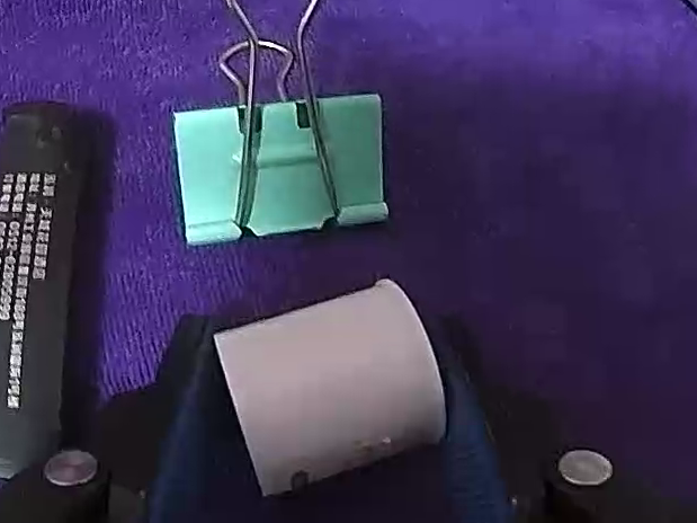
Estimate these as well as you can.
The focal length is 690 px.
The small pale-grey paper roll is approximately 32 millimeters in width.
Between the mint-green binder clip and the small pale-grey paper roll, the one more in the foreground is the small pale-grey paper roll.
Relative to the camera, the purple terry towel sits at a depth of 182 millimeters.
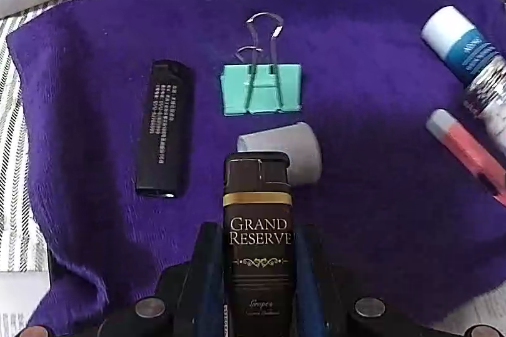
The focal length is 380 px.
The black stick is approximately 25 millimeters in width.
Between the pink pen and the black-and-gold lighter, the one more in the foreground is the black-and-gold lighter.
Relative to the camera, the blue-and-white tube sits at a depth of 235 millimeters.
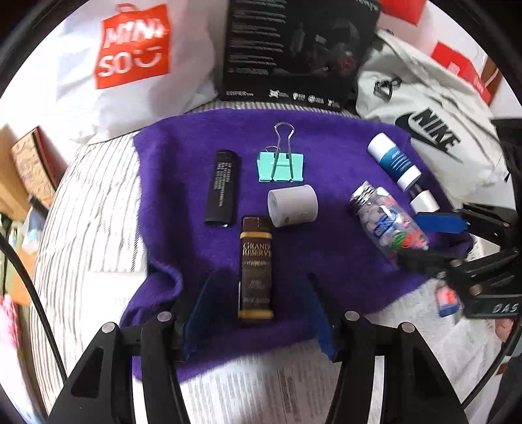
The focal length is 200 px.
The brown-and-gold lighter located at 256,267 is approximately 21 millimeters in width.
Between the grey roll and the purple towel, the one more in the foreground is the grey roll.
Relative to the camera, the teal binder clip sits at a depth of 175 millimeters.
